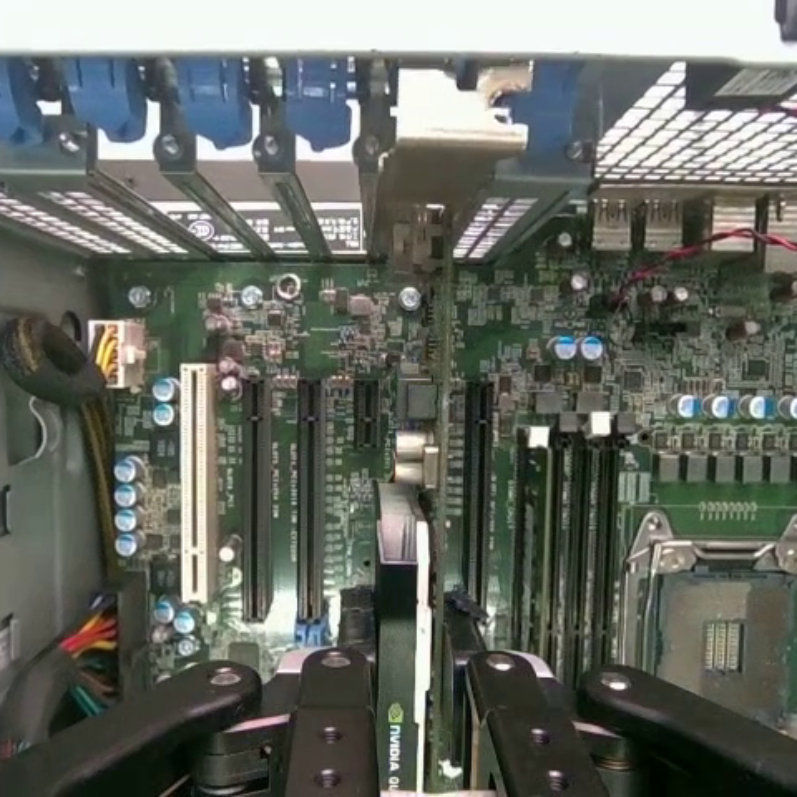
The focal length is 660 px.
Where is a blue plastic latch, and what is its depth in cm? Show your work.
Position in the image: (93, 92)
Opposite edges: (71, 106), (144, 91)
Span in pixels = sqrt((144 - 71)**2 + (106 - 91)**2) = 75 px
Real span ~ 1.4 cm
Distance = focal length * real span / span in pixels = 660 * 1.4 / 75 = 12.3 cm
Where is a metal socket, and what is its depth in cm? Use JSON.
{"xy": [728, 625], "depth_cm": 24.5}
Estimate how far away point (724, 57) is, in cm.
9.0
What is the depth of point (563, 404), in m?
0.24
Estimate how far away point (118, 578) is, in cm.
23.7
